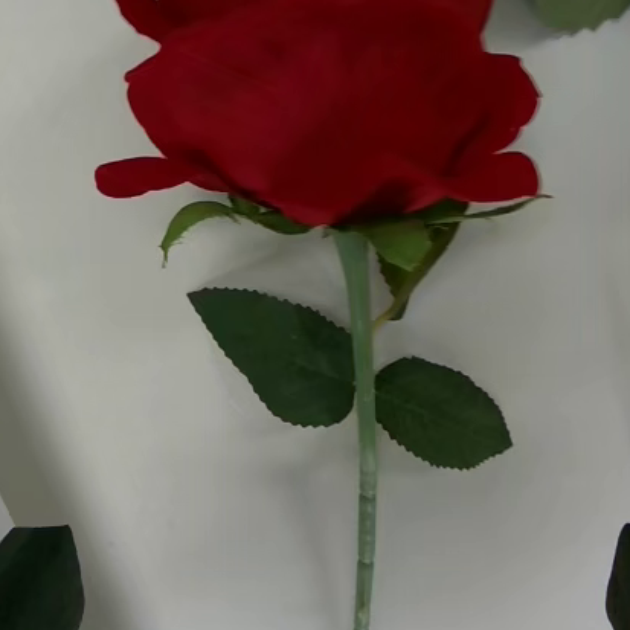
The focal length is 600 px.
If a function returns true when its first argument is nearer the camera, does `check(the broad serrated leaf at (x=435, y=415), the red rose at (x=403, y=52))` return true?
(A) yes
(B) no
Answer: B
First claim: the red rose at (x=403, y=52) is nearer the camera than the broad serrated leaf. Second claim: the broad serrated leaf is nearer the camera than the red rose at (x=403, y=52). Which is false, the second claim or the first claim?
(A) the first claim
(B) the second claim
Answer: B
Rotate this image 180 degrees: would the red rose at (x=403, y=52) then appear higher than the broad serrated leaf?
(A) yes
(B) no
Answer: B
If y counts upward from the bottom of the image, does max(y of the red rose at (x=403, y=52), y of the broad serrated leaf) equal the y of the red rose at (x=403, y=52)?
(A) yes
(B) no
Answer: A
